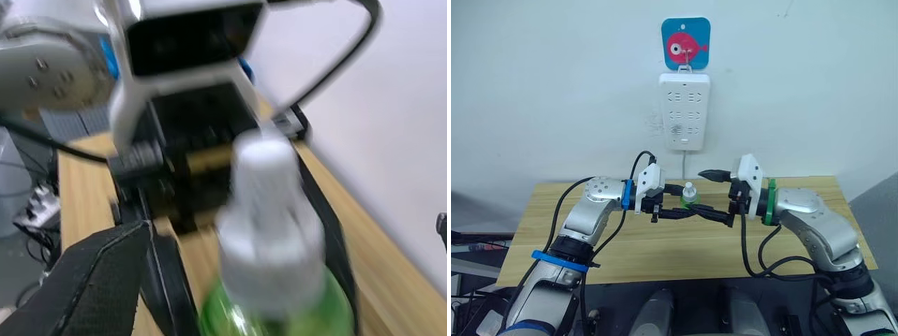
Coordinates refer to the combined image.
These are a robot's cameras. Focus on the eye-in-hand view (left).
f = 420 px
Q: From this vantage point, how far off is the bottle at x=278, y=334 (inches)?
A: Around 4.2 in.
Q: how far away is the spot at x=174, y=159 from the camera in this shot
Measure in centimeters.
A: Roughly 14.9 cm.
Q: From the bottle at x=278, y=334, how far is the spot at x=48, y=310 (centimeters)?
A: Just about 6.3 cm.
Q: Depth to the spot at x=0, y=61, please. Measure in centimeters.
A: It's roughly 21.6 cm from the lens.
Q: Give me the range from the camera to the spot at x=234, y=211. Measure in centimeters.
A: I'd say 10.2 cm.
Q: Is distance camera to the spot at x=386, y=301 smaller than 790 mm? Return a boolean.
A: True
